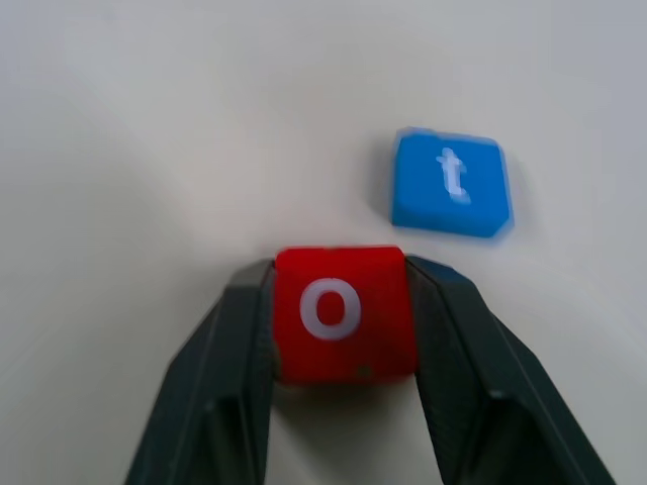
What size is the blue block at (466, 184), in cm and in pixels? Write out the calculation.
Physical size ≈ 3.2 cm
Edges: (394, 175), (507, 190)
Size in the image = sqrt((507 - 394)^2 + (190 - 175)^2) = 114 px
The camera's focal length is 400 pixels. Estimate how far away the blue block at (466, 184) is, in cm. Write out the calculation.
Distance from the camera = focal length * physical size / size in the image = 400 * 3.2 / 114 = 11.2 cm
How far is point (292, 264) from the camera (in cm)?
9.8
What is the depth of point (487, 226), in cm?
11.1
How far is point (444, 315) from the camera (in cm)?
7.0
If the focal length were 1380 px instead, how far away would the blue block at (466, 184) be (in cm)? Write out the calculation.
Distance from the camera = focal length * physical size / size in the image = 1380 * 3.2 / 114 = 38.7 cm
